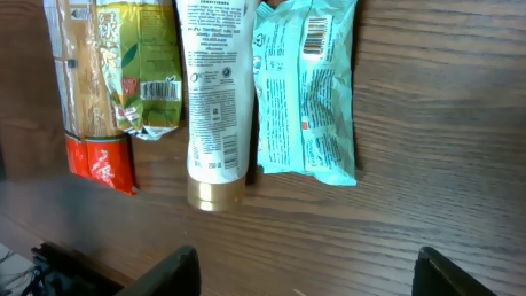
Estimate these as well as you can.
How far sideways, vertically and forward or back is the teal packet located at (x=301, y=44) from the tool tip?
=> left by 0.003 m, up by 0.023 m, forward by 0.166 m
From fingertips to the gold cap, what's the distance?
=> approx. 0.208 m
